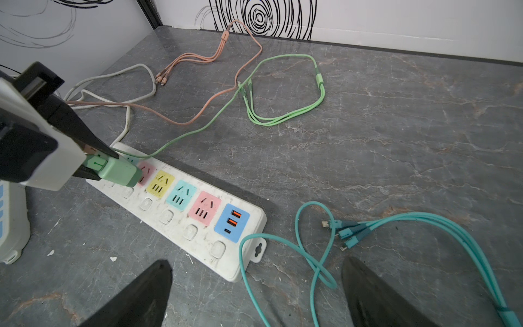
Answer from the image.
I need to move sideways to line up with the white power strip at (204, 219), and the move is 6.1 cm to the left.
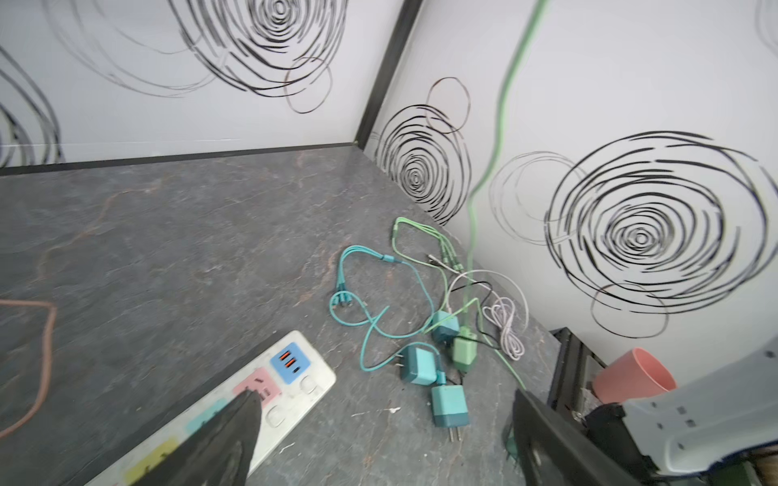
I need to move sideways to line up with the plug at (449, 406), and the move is 8.6 cm to the right.
